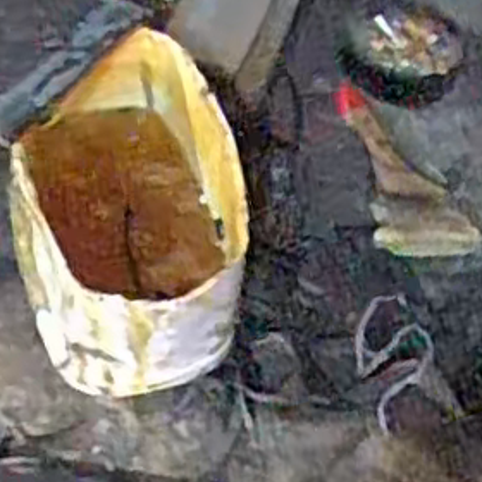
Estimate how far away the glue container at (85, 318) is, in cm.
63.1
